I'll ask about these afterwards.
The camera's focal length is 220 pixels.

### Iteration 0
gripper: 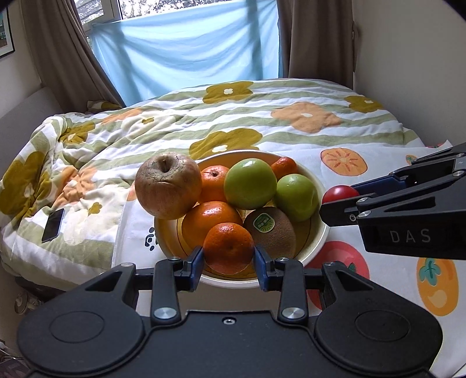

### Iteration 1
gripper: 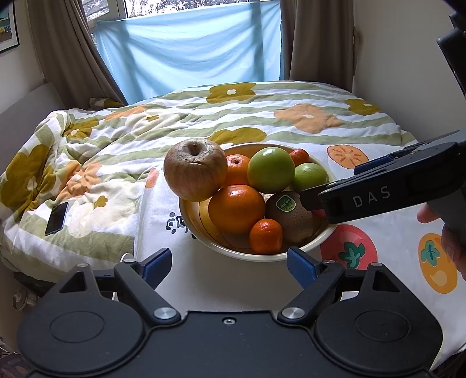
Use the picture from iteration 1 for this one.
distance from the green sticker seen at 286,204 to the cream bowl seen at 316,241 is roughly 2.0 inches
